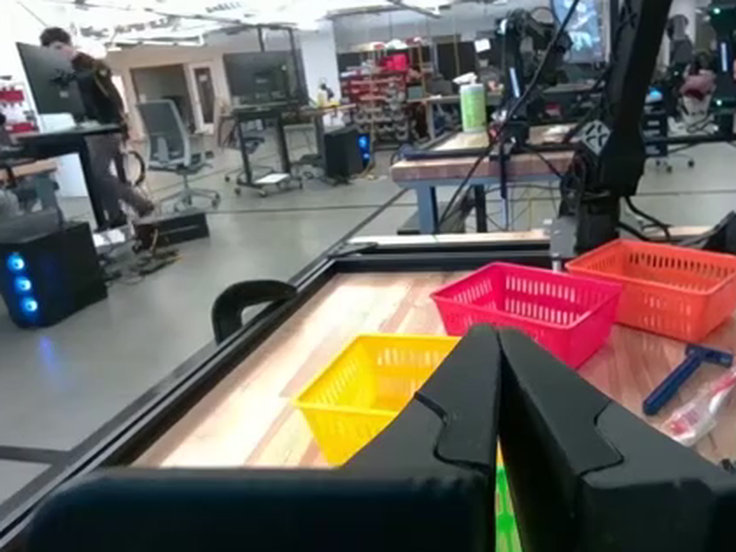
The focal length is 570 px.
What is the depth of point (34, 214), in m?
2.974
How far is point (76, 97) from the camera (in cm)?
344.9
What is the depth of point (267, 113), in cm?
433.7
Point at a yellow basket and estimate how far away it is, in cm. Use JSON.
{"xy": [360, 391], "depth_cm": 45.4}
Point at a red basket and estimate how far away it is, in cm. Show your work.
Pixel: (538, 302)
Endpoints: (438, 289), (609, 329)
Apparent span = sqrt((609 - 438)**2 + (329 - 289)**2) = 176 px
True span ~ 16.3 cm
Distance = focal length * true span / apparent span = 570 * 16.3 / 176 = 52.8 cm
